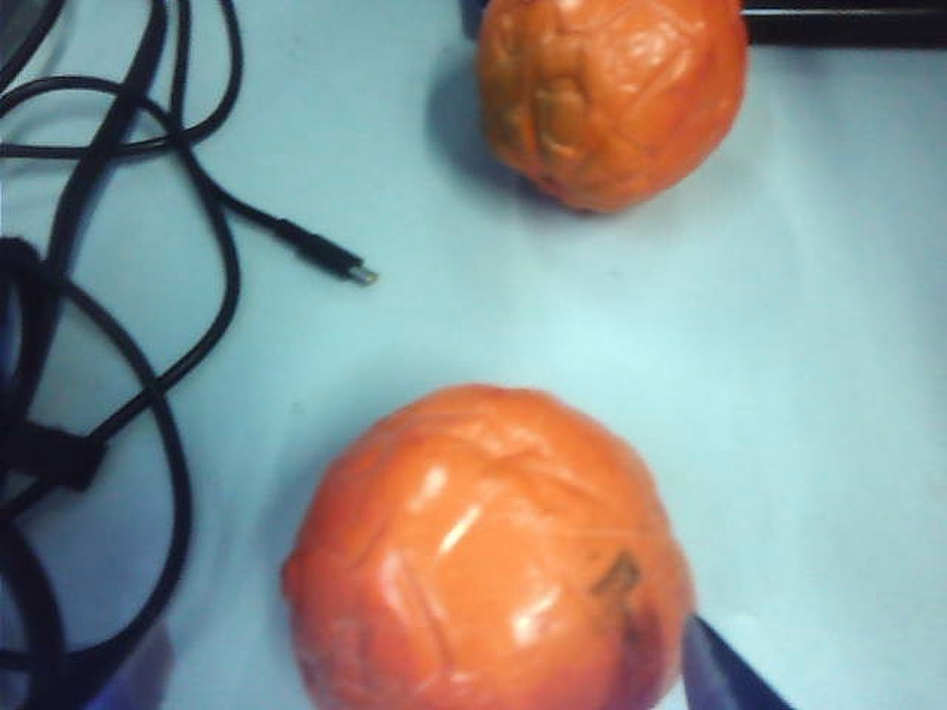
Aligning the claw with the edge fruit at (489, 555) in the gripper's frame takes 1.0 centimetres to the right and 0.3 centimetres up.
